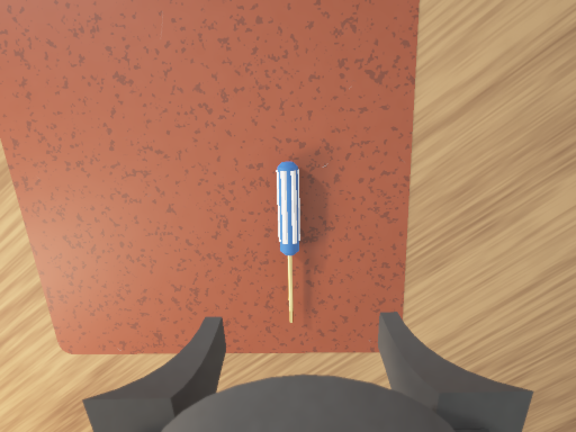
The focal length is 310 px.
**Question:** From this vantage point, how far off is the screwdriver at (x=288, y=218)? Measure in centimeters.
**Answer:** About 20.9 cm.

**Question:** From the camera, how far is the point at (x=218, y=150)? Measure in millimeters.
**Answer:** It's 213 mm away.

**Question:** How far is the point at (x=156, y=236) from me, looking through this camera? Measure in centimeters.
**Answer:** Maybe 23.2 cm.

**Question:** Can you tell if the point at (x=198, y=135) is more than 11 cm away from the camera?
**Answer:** yes

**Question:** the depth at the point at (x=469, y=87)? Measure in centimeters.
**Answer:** I'd say 19.5 cm.

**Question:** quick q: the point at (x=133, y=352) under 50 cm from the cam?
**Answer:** yes

